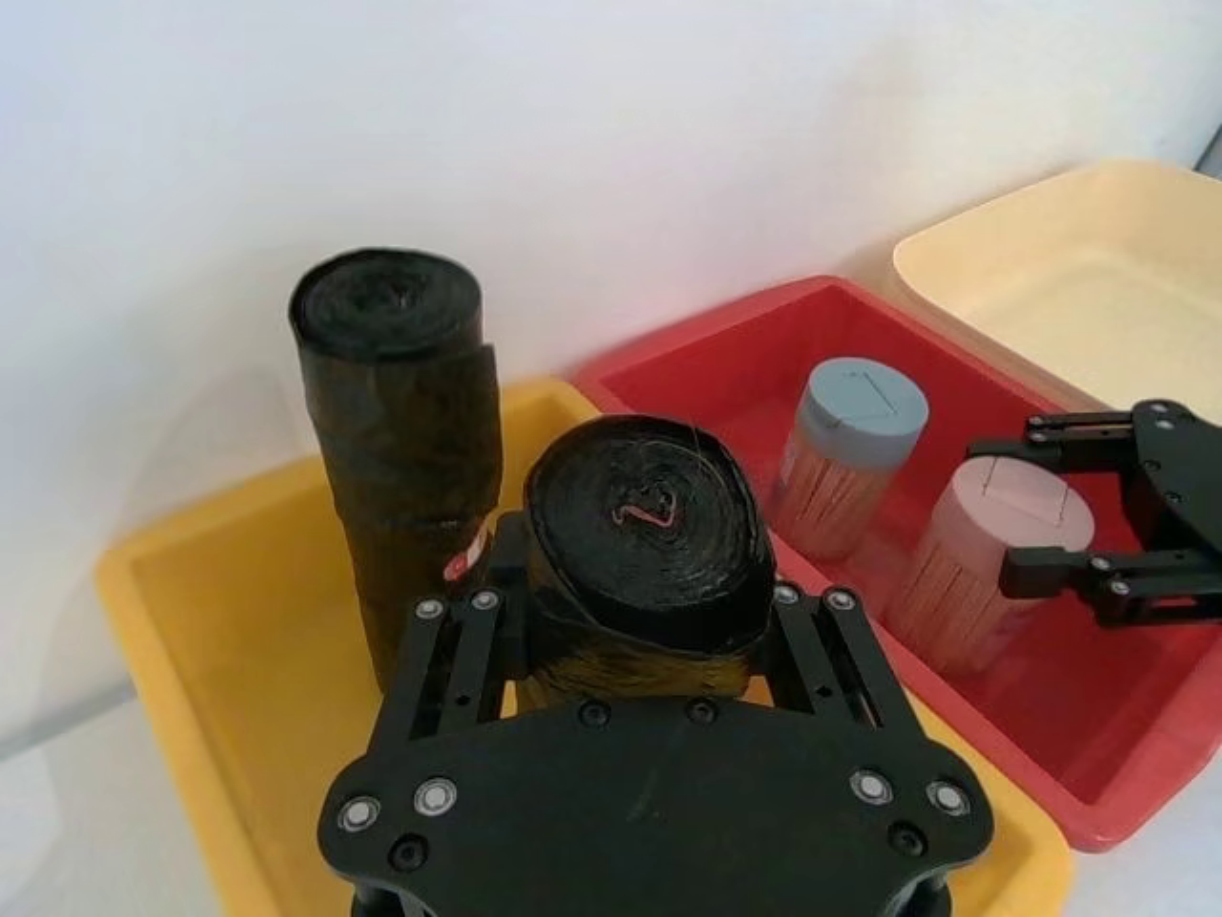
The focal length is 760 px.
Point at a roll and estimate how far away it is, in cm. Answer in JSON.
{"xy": [388, 323], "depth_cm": 17.1}
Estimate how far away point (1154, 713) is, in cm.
23.7
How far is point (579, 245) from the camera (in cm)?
29.1
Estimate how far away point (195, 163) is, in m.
0.192
